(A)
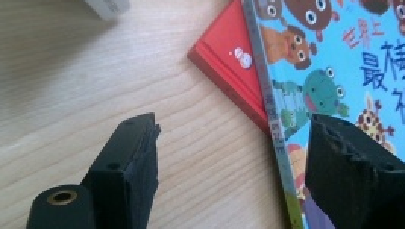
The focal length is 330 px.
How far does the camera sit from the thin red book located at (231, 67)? 19.0 cm.
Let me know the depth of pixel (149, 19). 18.3 cm.
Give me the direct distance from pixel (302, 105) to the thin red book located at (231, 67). 4.9 cm.
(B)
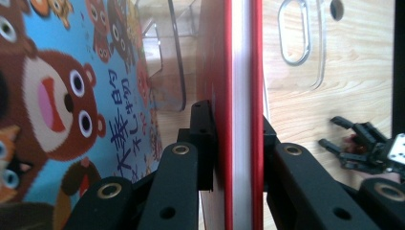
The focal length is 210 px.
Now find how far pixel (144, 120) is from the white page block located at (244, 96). 16.4 cm.
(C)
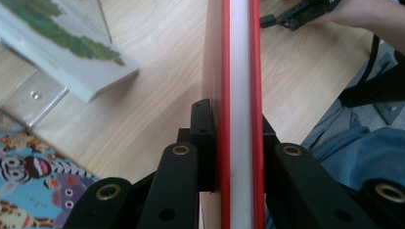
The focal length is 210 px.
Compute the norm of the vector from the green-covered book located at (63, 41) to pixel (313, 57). 40.9 cm.
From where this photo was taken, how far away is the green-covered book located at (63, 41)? 20.5 cm.
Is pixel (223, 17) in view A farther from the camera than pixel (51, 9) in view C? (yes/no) No.
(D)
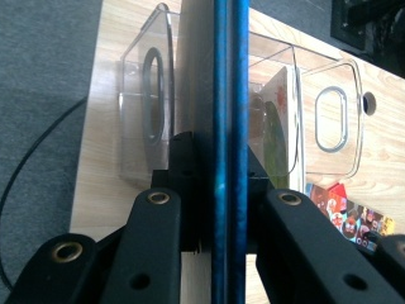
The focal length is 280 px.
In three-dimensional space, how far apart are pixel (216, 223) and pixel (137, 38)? 27.1 cm.
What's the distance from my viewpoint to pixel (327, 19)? 161.1 cm.
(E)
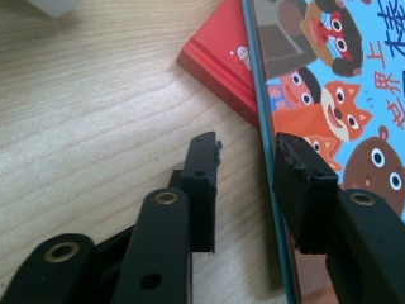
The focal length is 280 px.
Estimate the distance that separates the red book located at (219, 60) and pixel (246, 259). 8.7 cm.
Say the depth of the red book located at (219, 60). 11.9 cm.
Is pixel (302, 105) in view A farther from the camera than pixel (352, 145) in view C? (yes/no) No.
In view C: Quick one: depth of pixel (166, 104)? 32.7 cm.
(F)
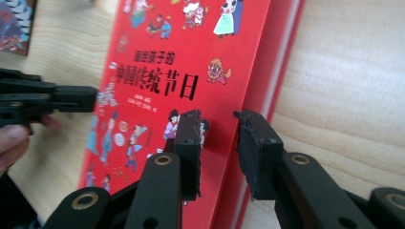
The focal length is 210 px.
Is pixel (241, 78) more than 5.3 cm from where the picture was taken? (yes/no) Yes.
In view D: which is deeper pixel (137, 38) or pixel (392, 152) Pixel (392, 152).
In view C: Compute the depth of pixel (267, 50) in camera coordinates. 38.1 cm.
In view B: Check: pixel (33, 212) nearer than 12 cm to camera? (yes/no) Yes.
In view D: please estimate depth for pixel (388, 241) 6.5 cm.
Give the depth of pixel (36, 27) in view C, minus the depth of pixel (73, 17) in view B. 9.2 cm.
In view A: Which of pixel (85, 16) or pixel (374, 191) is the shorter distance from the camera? Pixel (374, 191).
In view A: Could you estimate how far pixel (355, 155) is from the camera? 8.1 cm.
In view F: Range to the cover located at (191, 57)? 14.9 cm.
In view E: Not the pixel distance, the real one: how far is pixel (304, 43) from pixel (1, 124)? 12.2 cm.
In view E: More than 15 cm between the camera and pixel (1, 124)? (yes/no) No.
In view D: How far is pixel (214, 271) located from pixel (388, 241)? 4.1 cm.
